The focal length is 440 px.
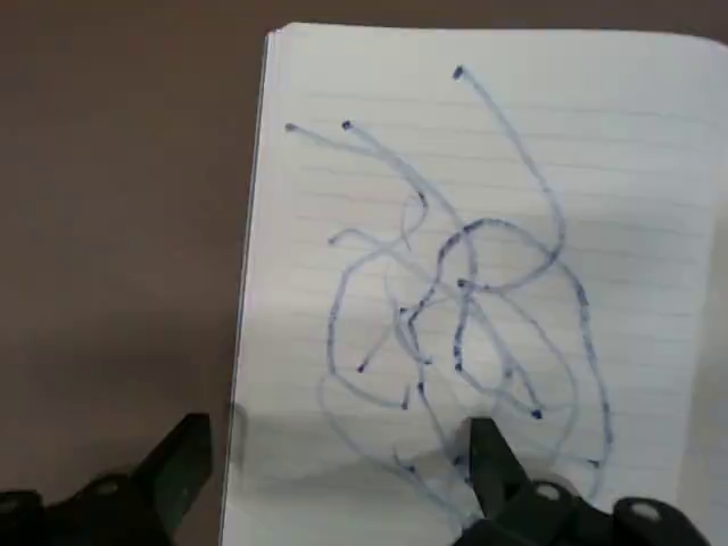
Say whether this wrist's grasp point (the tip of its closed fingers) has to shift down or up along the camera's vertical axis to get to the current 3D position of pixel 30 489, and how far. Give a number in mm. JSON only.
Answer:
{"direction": "down", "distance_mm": 30}

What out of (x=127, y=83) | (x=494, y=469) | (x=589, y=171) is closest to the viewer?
(x=494, y=469)

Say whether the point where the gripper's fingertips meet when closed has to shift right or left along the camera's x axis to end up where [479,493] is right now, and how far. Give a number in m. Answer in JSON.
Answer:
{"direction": "right", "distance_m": 0.041}

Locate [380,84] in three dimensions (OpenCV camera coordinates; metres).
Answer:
(0.005, -0.062, 0.140)

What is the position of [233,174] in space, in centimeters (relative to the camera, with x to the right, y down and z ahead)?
(-4.5, -3.6, 15.1)

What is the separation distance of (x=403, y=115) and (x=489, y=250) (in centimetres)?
5.0

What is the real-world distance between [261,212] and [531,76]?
0.095 metres

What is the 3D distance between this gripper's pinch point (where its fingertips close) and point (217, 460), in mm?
47

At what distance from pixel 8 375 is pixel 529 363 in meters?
0.190

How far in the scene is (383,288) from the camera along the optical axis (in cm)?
14.3

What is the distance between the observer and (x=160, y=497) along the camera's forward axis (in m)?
0.108

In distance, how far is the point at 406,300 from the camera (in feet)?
0.466

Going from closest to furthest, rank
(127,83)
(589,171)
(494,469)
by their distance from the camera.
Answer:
(494,469) < (589,171) < (127,83)

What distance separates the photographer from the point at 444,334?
0.461 ft

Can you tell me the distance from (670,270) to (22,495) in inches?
6.91

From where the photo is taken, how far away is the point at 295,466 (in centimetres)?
15.1

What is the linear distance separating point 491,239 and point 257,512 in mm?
123

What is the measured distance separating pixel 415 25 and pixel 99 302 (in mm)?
146

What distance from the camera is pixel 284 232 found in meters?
0.148

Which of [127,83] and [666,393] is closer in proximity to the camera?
[666,393]

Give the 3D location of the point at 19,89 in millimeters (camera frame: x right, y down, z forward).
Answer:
(-127, -70, 160)

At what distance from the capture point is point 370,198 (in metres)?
0.142

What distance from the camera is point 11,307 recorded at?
0.542ft

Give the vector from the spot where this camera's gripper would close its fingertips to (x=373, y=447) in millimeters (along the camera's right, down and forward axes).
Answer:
(11, 5, -9)

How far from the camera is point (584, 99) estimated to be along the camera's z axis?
0.131 m
